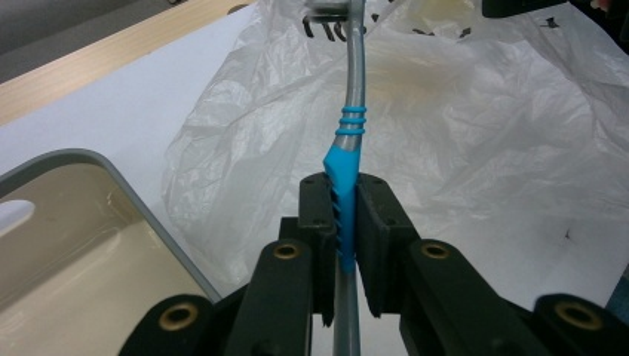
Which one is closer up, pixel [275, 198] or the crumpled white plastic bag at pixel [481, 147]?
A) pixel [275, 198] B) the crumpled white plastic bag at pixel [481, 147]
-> A
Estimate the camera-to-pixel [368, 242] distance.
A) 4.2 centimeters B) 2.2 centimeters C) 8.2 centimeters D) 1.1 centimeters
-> C
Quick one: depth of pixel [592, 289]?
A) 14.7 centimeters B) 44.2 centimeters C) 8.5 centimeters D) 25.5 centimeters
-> D
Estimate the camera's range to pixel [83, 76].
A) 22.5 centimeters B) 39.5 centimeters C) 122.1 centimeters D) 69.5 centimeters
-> B
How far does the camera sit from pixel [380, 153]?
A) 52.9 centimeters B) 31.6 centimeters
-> B
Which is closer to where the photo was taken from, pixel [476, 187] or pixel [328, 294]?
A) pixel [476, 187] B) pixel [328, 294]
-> B
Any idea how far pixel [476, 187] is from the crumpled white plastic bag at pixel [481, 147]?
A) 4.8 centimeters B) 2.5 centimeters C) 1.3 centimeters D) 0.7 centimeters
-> A
